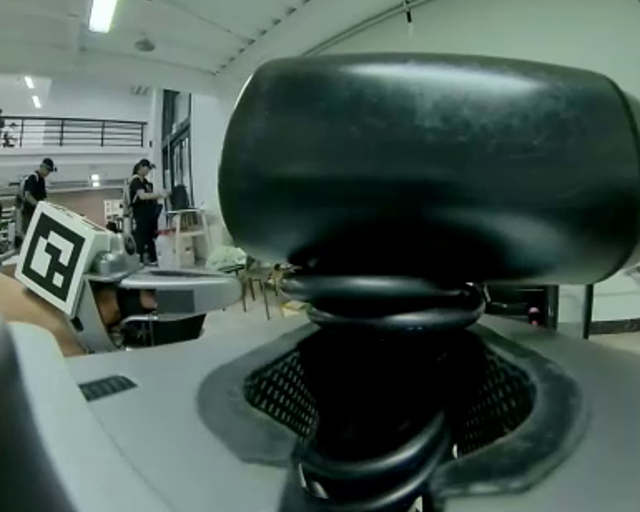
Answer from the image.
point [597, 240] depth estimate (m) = 0.049
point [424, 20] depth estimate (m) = 1.277
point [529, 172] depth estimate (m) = 0.048
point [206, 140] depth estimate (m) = 3.629
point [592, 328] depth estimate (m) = 1.016
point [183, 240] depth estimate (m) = 3.452
